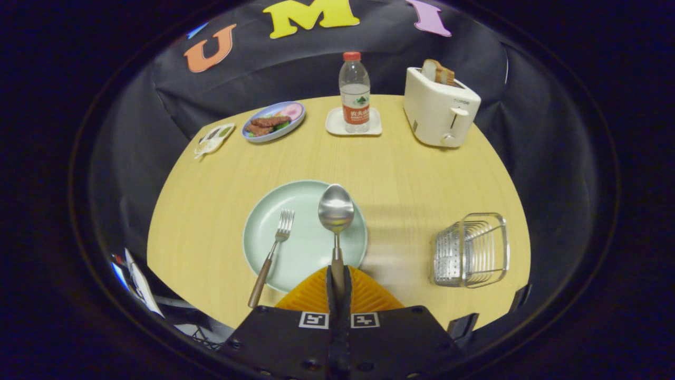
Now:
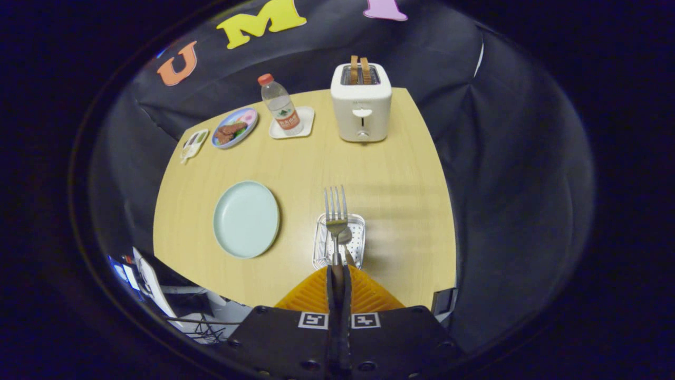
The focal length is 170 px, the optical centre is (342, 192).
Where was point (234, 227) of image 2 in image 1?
[279, 247]
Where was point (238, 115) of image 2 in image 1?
[277, 109]
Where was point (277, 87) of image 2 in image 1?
[361, 69]
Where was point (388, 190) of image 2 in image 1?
[477, 198]
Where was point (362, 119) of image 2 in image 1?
[453, 120]
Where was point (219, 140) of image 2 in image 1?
[252, 133]
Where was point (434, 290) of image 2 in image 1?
[513, 293]
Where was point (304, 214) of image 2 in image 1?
[396, 228]
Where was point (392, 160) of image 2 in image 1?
[471, 168]
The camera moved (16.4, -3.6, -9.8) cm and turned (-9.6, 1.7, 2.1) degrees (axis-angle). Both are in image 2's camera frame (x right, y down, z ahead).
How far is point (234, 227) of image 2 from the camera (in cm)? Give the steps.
In image 1: (279, 247)
Lens distortion: too large to triangulate
Estimated depth ≈ 35.8 cm
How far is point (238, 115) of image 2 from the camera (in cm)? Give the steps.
In image 1: (277, 109)
Lens distortion: too large to triangulate
Estimated depth ≈ 51.2 cm
